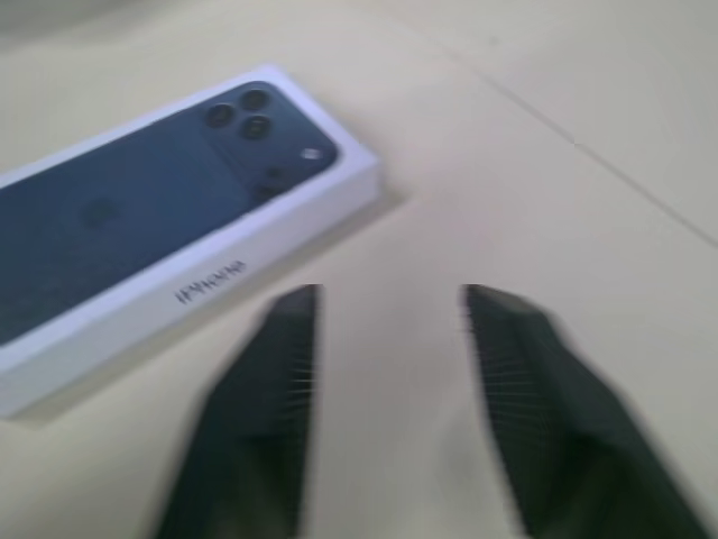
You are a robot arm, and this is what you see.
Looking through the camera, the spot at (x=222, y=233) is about 17.2 cm away.
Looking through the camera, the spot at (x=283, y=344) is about 7.2 cm away.
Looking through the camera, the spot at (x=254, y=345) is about 7.2 cm away.
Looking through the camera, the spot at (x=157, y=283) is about 16.0 cm away.
